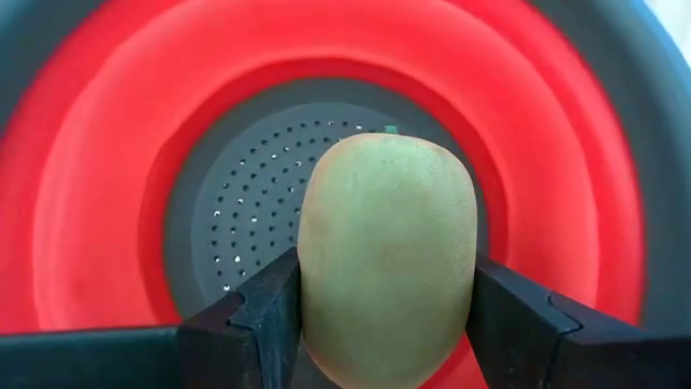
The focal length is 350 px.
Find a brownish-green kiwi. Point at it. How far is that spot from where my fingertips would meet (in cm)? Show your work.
Where the fingertips would meet: pixel (380, 259), depth ≈ 11.0 cm
Brownish-green kiwi: pixel (390, 219), depth ≈ 8.0 cm
Forward = object depth - fingertip depth = 8.0 - 11.0 = -3.0 cm
Right of the fingertips ≈ -0.1 cm
Down from the fingertips ≈ -1.4 cm
Straight-line distance = √(forward² + right² + down²) = √((-3.0)² + (-0.1)² + (-1.4)²) = 3.3 cm
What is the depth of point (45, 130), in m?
0.099
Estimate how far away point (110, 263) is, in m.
0.113
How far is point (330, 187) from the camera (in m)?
0.083
